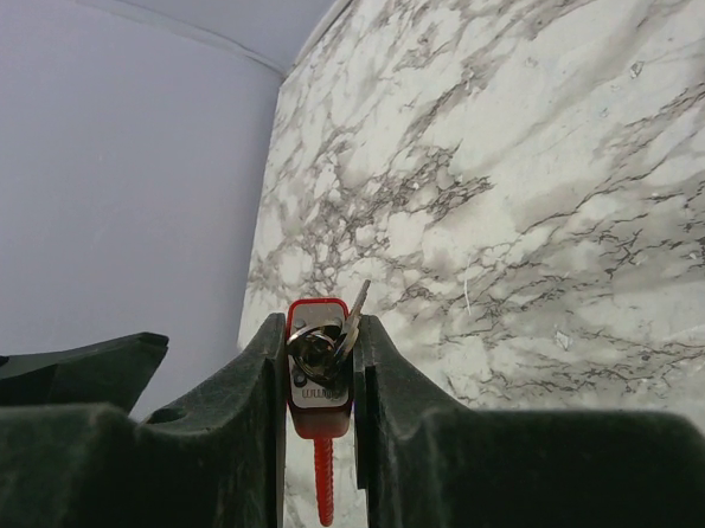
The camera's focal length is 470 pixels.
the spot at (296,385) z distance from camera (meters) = 0.128
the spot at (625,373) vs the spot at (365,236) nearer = spot at (625,373)
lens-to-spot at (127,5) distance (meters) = 0.738
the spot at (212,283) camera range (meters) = 0.788
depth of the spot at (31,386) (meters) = 0.206
